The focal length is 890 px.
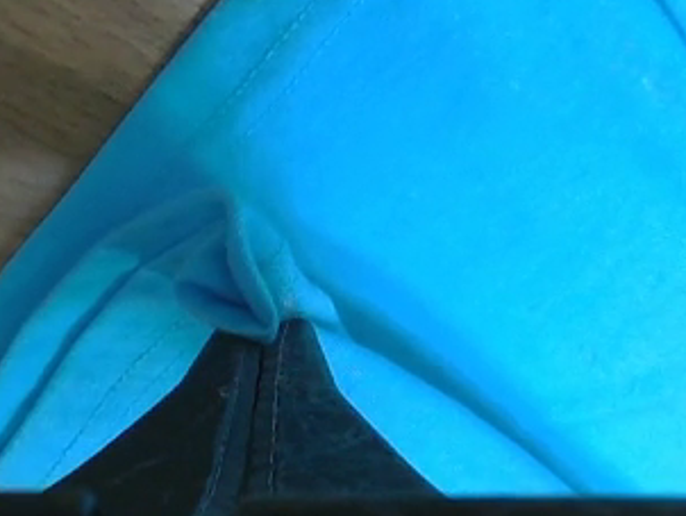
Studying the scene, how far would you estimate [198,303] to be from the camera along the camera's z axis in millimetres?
152

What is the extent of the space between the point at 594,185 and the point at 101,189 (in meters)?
0.105

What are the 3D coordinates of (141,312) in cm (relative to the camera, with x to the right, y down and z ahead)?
(-3.8, 1.0, 16.5)

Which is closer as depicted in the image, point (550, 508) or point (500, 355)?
point (550, 508)

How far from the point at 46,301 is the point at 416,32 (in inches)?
3.18

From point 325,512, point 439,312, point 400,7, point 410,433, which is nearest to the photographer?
point 325,512

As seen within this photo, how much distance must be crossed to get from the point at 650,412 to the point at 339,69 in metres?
0.167

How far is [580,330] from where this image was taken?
0.229 metres

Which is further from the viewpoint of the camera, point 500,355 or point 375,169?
point 500,355

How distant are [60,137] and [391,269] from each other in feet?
0.253

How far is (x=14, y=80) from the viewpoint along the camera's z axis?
135 mm

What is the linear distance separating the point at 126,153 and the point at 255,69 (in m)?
0.026

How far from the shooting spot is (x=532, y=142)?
0.591 ft

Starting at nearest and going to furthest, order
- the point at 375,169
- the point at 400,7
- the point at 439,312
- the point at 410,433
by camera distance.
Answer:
the point at 400,7 < the point at 375,169 < the point at 439,312 < the point at 410,433

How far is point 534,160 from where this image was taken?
0.603 ft

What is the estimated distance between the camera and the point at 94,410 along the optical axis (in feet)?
0.569

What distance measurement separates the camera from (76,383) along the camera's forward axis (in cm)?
16.8

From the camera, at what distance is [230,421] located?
3.77 inches

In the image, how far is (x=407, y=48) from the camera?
0.155 metres

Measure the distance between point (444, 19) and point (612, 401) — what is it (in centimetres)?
14.5

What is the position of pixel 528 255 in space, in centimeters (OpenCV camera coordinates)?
(4.2, -0.1, 20.3)

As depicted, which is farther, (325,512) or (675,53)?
(675,53)

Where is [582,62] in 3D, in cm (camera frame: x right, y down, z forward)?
(4.6, -3.7, 17.1)
